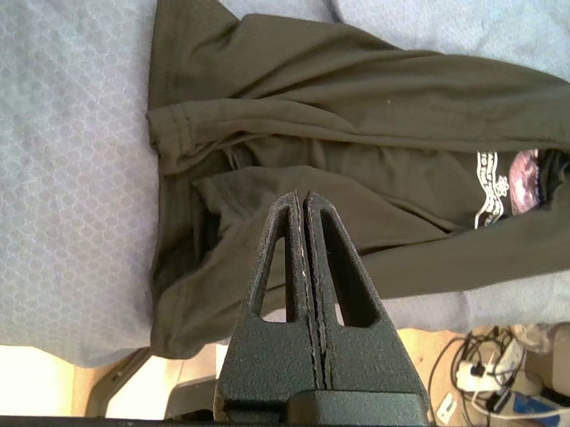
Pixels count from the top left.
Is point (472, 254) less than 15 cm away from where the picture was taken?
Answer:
No
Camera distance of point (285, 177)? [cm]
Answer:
The camera is 26.4 cm from point (285, 177).
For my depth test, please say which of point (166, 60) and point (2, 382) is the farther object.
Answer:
That would be point (2, 382).
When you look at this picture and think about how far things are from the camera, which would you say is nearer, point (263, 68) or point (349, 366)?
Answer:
Point (349, 366), I think.
